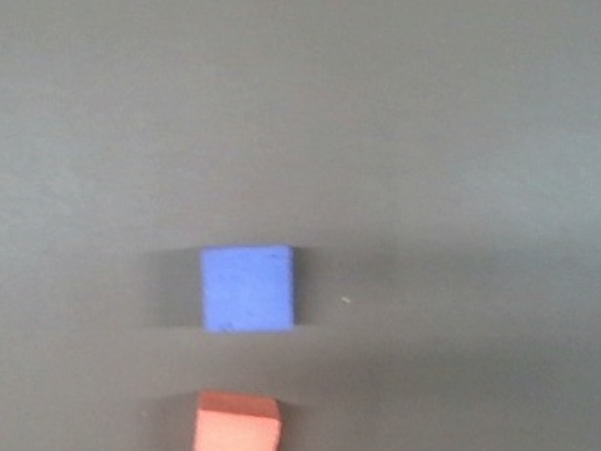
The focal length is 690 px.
Query: Measure how far the orange block near (237, 425) and the purple-blue cube near (246, 280) are from each other.
Result: Approximately 10.7 cm.
Query: Please work out how wide the purple-blue cube near (246, 280) is.
Result: It measures about 6.2 cm.
